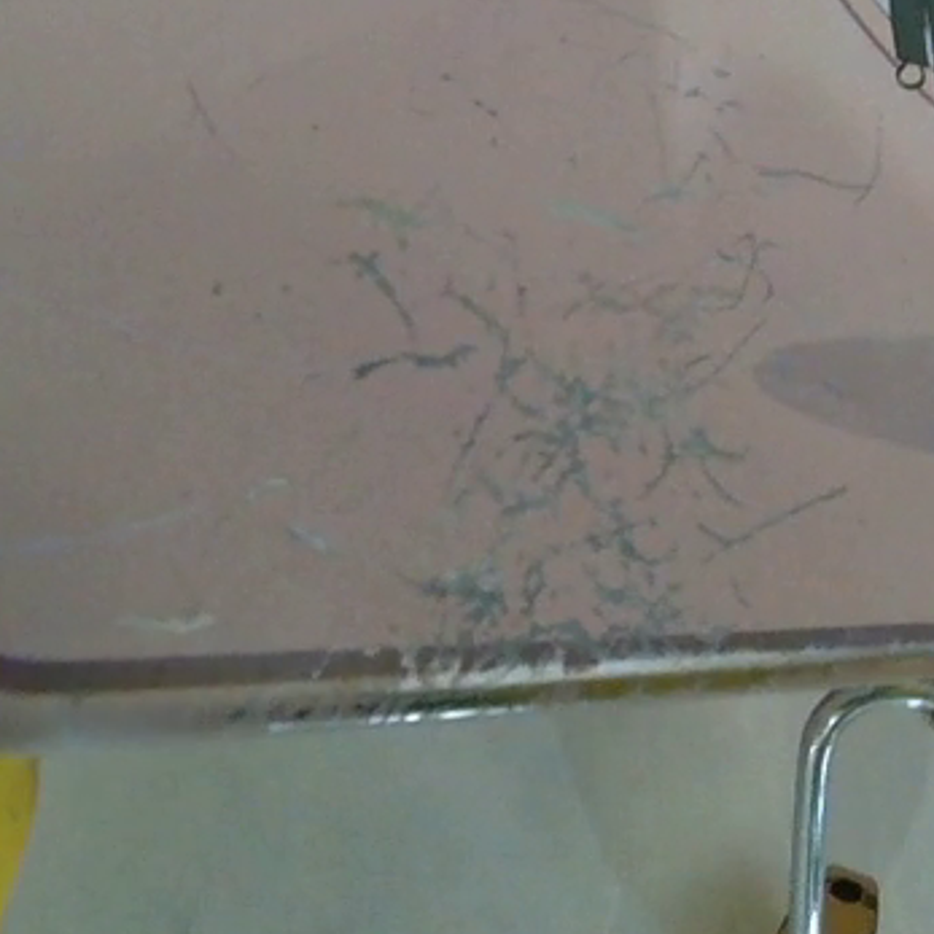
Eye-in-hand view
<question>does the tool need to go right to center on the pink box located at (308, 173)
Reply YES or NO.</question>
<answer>NO</answer>
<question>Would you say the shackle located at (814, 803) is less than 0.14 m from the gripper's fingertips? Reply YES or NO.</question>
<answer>YES</answer>
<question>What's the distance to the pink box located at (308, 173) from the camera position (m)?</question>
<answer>It's roughly 0.062 m from the lens.</answer>
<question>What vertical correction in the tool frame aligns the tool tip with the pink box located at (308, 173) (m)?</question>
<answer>Estimate: 0.054 m up.</answer>
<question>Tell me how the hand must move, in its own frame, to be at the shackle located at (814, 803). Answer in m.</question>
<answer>It's 0.055 m right, 0.076 m down and 0.057 m forward.</answer>
